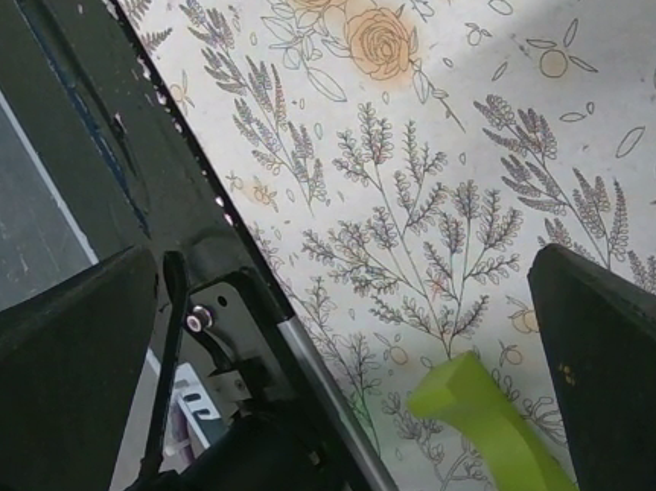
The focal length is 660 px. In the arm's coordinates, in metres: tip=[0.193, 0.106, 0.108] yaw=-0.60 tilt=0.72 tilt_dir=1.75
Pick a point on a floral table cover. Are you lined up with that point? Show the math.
Floral table cover: pixel (527, 26)
Going straight down, the gripper lands at: (505, 132)
Error right in the picture ≈ 0.004 m
Error up in the picture ≈ 0.037 m
Picture right, in the arm's axes = (cos(yaw), sin(yaw)) = (cos(-0.60), sin(-0.60)) = (0.825, -0.565)
Picture up, in the arm's axes = (-sin(yaw), cos(yaw)) = (0.565, 0.825)
Move = error right × picture right + error up × picture up = 0.004 × (0.825, -0.565) + 0.037 × (0.565, 0.825) = (0.024, 0.028) m
Goal = tip + move = (0.193, 0.106) + (0.024, 0.028) = (0.217, 0.134) m
Length of the move = √(0.024² + 0.028²) = 0.037 m
Lined up (within 0.02 m)? 0.037 ≥ 0.02, so no
